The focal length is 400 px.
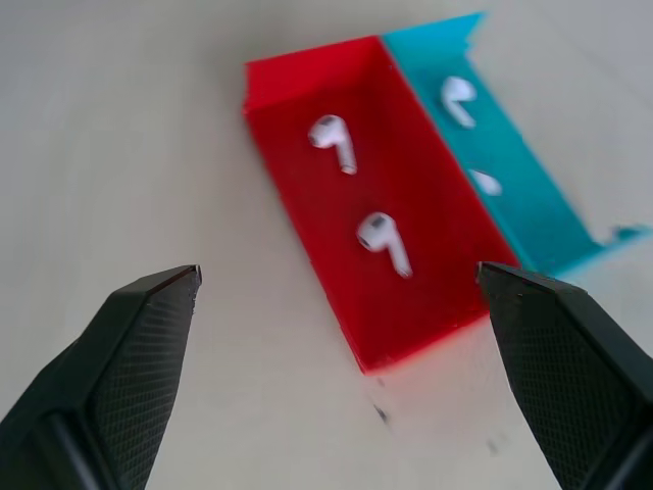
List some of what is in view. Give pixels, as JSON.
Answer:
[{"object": "red tray", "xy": [429, 307]}]

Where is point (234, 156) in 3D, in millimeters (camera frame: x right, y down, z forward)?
(-48, -49, 228)

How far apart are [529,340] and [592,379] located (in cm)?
1.7

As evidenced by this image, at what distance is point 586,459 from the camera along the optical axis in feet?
0.208

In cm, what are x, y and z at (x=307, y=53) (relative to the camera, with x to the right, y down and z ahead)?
(-0.7, -10.1, 21.2)

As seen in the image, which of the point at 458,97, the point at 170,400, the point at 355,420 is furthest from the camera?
the point at 458,97

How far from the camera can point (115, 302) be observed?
0.071 metres

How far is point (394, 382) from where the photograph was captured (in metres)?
0.197

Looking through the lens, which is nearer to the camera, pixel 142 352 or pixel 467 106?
pixel 142 352

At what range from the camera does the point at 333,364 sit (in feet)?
0.641

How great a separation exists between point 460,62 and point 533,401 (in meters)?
0.254

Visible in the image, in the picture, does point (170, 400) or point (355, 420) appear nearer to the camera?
point (170, 400)

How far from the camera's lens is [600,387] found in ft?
0.199

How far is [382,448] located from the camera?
18.5 centimetres

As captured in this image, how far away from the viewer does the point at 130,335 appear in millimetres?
65

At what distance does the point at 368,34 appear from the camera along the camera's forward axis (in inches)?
10.88

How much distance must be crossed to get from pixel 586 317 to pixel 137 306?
0.252ft

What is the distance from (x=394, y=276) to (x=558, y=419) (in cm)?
14.5
